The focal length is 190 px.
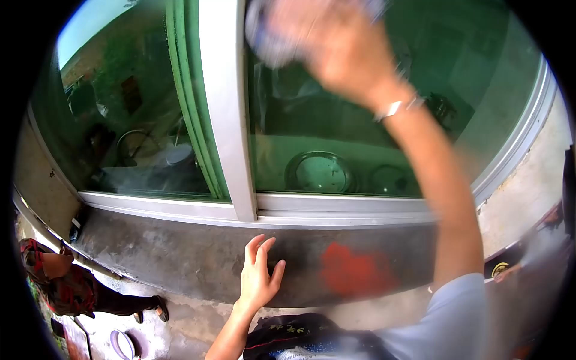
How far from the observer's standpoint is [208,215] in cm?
39.4

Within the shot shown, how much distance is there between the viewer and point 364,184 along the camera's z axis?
74.1 cm

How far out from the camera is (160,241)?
1.262 feet

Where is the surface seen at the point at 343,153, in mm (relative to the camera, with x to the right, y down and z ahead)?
(250, -197, 926)

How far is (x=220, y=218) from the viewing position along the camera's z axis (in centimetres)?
39.8

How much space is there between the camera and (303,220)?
440mm

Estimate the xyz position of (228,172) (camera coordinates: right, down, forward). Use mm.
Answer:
(-106, -30, 279)

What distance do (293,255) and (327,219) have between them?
117 millimetres

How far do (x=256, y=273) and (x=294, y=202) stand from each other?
7.40 inches

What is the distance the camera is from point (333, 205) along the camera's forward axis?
0.44 m

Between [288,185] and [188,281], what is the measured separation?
521 millimetres

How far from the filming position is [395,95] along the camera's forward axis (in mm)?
156

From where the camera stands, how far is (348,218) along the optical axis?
0.45 meters

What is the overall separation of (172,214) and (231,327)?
0.31m

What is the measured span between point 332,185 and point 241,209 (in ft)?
1.58

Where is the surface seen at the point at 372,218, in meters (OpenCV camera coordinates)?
(0.201, 0.072, 0.454)

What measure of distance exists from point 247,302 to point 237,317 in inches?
1.60

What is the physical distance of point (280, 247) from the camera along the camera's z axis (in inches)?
16.87
